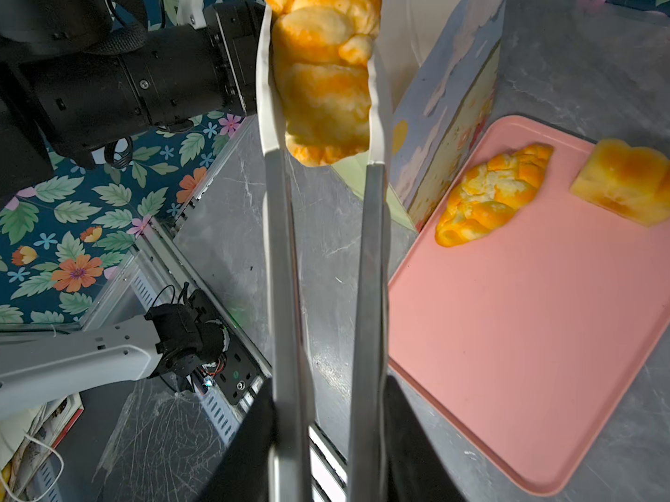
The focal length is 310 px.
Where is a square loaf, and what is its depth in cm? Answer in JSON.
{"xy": [638, 181], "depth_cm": 33.0}
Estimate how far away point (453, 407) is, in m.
0.400
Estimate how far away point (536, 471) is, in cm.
35.4
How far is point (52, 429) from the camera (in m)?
0.618
